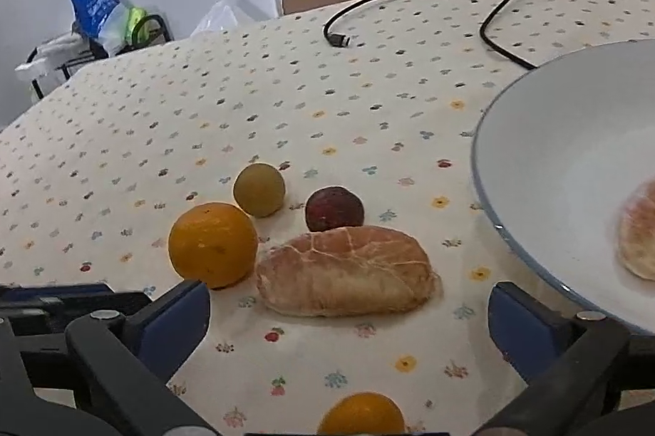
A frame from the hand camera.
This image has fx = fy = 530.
**dist the white bowl at pixel (564, 147) to the small orange fruit at pixel (211, 244) (mm)?**
158 mm.

**Give me the width of the yellow-green fruit at pixel (259, 189), please. (in mm)**
25 mm.

**Could you check which is nearer to the camera, the yellow-green fruit at pixel (259, 189) or the small orange fruit at pixel (211, 244)?**
The small orange fruit.

**For the small orange fruit at pixel (211, 244), is its width over 20 mm? Reply YES or NO.**
YES.

